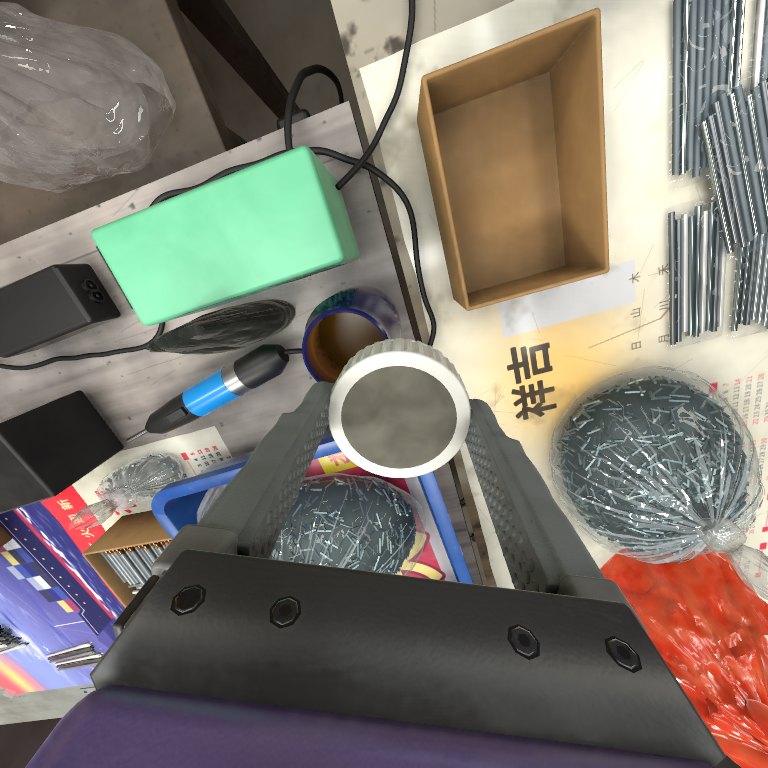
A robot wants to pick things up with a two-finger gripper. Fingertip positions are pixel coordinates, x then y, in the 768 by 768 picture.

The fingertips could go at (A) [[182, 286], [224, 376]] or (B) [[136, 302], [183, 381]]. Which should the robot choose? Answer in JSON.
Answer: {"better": "A", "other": "blocked"}

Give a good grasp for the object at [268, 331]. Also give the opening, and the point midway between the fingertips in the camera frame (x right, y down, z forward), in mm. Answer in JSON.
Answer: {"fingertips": [[187, 305], [218, 359]], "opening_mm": 39, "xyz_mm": [-122, -34, 218]}

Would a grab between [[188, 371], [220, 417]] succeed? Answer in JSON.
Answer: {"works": true}

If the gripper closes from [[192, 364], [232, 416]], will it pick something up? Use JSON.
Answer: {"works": true}

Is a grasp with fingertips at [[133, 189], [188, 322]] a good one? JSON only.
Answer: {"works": false, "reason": "off_balance"}

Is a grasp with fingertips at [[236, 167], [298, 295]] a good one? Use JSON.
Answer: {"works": true}

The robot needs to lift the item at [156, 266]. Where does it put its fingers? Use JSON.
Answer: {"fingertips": [[231, 168], [288, 300]]}

